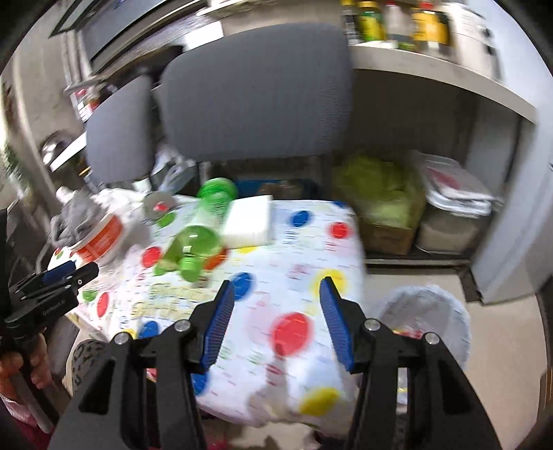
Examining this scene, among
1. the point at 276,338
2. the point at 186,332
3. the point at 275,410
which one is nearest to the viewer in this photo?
the point at 186,332

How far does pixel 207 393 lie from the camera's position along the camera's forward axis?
0.165 m

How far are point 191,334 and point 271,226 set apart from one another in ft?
0.918

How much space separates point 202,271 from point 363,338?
0.254 metres

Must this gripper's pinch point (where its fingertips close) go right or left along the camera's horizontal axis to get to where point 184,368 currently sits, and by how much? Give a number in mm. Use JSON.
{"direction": "left", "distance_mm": 31}

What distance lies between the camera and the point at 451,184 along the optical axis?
0.489 meters

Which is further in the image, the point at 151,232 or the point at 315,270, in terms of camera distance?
the point at 151,232

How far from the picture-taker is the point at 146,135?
15.30 inches

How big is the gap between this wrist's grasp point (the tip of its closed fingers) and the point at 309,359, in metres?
0.098

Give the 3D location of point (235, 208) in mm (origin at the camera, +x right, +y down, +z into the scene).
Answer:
(-69, -42, 353)

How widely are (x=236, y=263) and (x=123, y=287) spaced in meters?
0.199

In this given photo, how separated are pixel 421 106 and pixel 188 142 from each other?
2.795 feet

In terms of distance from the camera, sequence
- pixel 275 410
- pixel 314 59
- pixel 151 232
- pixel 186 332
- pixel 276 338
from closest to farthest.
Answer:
pixel 186 332, pixel 275 410, pixel 276 338, pixel 314 59, pixel 151 232

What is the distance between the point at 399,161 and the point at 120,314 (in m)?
0.936

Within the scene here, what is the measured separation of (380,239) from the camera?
2.073 ft

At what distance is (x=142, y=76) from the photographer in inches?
13.20

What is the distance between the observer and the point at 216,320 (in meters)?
0.085

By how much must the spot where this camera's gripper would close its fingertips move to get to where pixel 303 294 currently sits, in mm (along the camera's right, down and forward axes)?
(30, 32, 104)

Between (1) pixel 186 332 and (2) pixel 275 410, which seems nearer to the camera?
(1) pixel 186 332

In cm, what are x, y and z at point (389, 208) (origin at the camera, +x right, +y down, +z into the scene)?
(35.0, -7.6, 58.4)

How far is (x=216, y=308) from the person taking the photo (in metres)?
0.090

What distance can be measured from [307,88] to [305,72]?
0.096ft

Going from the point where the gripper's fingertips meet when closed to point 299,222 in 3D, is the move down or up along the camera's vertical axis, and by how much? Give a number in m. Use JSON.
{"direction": "up", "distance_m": 0.054}

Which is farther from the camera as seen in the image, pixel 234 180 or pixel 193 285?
pixel 234 180

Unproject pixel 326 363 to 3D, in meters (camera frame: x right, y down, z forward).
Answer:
(0.047, 0.121, 0.168)

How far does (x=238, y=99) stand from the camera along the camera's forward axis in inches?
12.69

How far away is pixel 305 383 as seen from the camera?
15.9 cm
